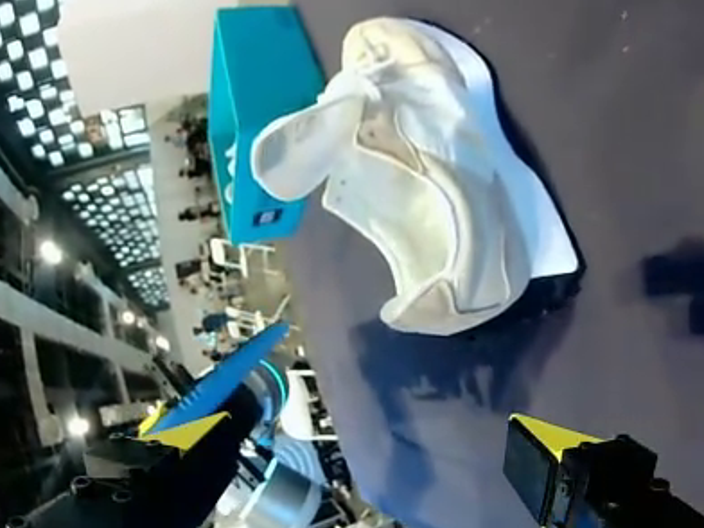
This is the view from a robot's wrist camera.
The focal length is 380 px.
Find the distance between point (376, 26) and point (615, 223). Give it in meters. Close to 0.238 meters.
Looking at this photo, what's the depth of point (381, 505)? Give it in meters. Somewhere near 0.703 meters.
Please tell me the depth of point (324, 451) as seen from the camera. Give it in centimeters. The camera is 317.5 centimeters from point (324, 451).
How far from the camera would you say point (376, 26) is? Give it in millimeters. Somewhere near 271 millimeters.
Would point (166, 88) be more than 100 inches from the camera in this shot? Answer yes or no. yes
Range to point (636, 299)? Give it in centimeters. 17.3 centimeters.
